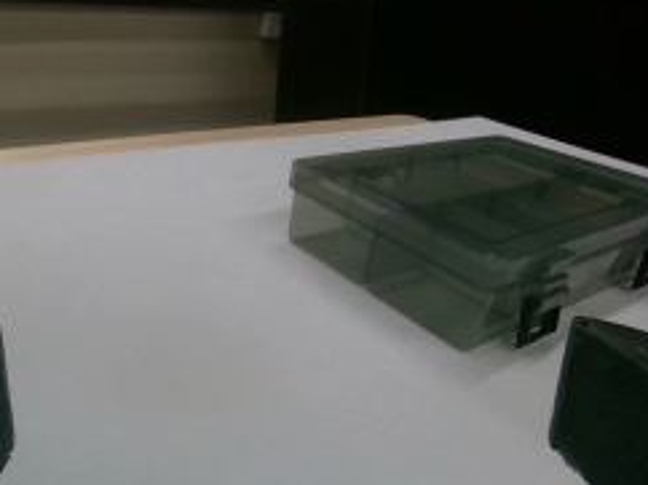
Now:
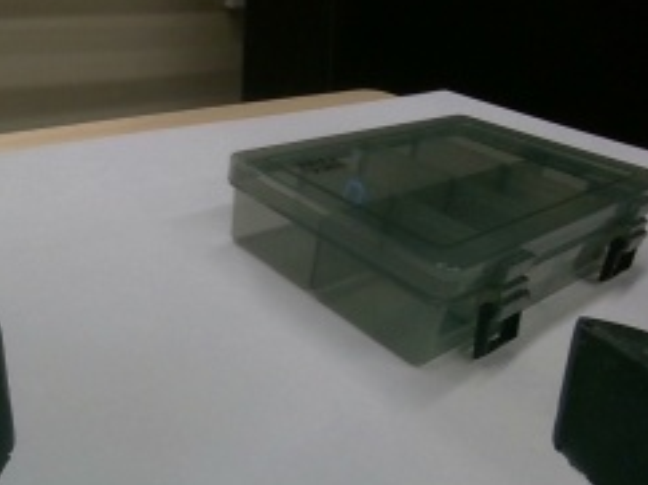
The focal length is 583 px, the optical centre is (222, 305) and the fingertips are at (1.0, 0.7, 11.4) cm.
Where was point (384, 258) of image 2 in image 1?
[436, 251]
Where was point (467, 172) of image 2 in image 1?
[507, 184]
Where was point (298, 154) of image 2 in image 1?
[354, 162]
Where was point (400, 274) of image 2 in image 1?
[451, 265]
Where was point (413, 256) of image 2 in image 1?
[464, 249]
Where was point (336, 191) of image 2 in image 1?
[391, 194]
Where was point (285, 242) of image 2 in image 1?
[340, 242]
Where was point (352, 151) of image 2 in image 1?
[401, 163]
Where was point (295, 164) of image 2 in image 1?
[352, 171]
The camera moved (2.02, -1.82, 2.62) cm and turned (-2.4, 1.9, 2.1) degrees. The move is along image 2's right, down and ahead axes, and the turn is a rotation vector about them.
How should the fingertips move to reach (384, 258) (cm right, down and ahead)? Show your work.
Same point in image 1: (436, 251)
Lens distortion: small
Corrected for the turn = (436, 251) rotated by (2.4, -1.9, -2.1) degrees = (413, 220)
Disparity in y = 220 - 258 = -38 px
Pixels from centre = 220 - 305 = -85 px
Depth = (focal length * move down - pixels from centre * move ahead) / disparity = (583 * (-1.82) - (-85) * 2.62) / (-38) = (-1061.06 - (-222.7)) / (-38) = -838.36 / (-38) = 22.1 cm
Right of the camera = (x - centre x) * depth / focal length = (384 - 222) * 22.1 / 583 = 6.1 cm
Down from the camera = (y - centre y) * depth / focal length = (258 - 305) * 22.1 / 583 = -1.8 cm
From the fingertips = (right, down, depth) - fingertips = (6.1, -1.8, 22.1) - (1.0, 0.7, 11.4) = (5.1, -2.5, 10.7) cm
Between the fingers? no
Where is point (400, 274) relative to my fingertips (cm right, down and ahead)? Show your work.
Same point in image 1: (451, 265)
Lens distortion: small
Corrected for the turn = (451, 265) rotated by (2.4, -1.9, -2.1) degrees = (428, 233)
Disparity in y = 233 - 274 = -41 px
Pixels from centre = 233 - 305 = -72 px
Depth = (focal length * move down - pixels from centre * move ahead) / disparity = (583 * (-1.82) - (-72) * 2.62) / (-41) = (-1061.06 - (-188.64)) / (-41) = -872.42 / (-41) = 21.3 cm
Right of the camera = (x - centre x) * depth / focal length = (400 - 222) * 21.3 / 583 = 6.5 cm
Down from the camera = (y - centre y) * depth / focal length = (274 - 305) * 21.3 / 583 = -1.1 cm
From the fingertips = (right, down, depth) - fingertips = (6.5, -1.1, 21.3) - (1.0, 0.7, 11.4) = (5.5, -1.8, 9.9) cm
Between the fingers? no
